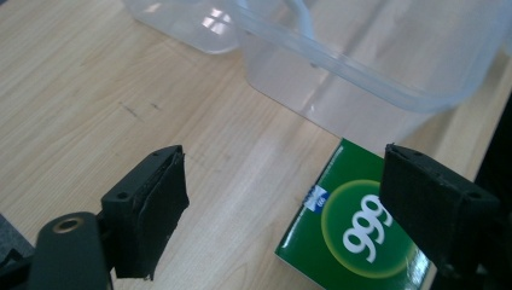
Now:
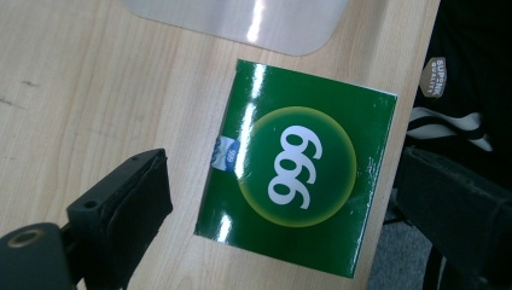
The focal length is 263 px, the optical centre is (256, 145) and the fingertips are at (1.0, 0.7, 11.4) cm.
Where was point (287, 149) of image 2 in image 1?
[365, 210]
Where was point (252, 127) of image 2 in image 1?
[342, 186]
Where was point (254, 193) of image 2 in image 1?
[331, 235]
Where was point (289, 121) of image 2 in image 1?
[370, 190]
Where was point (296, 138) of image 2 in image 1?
[373, 204]
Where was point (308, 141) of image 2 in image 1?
[382, 210]
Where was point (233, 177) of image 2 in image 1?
[318, 218]
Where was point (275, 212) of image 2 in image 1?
[345, 256]
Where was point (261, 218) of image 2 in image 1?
[332, 257]
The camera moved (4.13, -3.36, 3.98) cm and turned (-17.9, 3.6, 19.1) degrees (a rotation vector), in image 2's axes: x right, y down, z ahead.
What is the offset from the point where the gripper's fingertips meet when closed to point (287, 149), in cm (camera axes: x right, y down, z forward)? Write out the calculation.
In image 1: (365, 210)
Lens distortion: small
Corrected for the turn = (365, 210) rotated by (17.9, -3.6, -19.1) degrees = (347, 92)
Parallax in x = 347 − 287 = 60 px
Pixels from centre = 347 − 256 = 91 px
Depth = (focal length × move right − pixels from centre × move ahead) / parallax = (263 × 4.13 − 91 × 3.98) / 60 = (1086.19 − 362.18) / 60 = 724.01 / 60 = 12.1 cm
Right of the camera = (x − centre x) × depth / focal length = (287 − 256) × 12.1 / 263 = 1.4 cm
Down from the camera = (y − centre y) × depth / focal length = (149 − 145) × 12.1 / 263 = 0.2 cm
From the fingertips = (right, down, depth) − fingertips = (1.4, 0.2, 12.1) − (1.0, 0.7, 11.4) = (0.4, -0.5, 0.7) cm
Would closing now pinch that exact spot? maybe
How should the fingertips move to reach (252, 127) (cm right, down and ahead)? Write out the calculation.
In image 1: (342, 186)
Lens distortion: small
Corrected for the turn = (342, 186) rotated by (17.9, -3.6, -19.1) degrees = (320, 77)
Parallax in x = 320 − 252 = 68 px
Pixels from centre = 320 − 256 = 64 px
Depth = (focal length × move right − pixels from centre × move ahead) / parallax = (263 × 4.13 − 64 × 3.98) / 68 = (1086.19 − 254.72) / 68 = 831.47 / 68 = 12.2 cm
Right of the camera = (x − centre x) × depth / focal length = (252 − 256) × 12.2 / 263 = -0.2 cm
Down from the camera = (y − centre y) × depth / focal length = (127 − 145) × 12.2 / 263 = -0.8 cm
From the fingertips = (right, down, depth) − fingertips = (-0.2, -0.8, 12.2) − (1.0, 0.7, 11.4) = (-1.2, -1.5, 0.8) cm
Would closing now pinch that exact spot? maybe
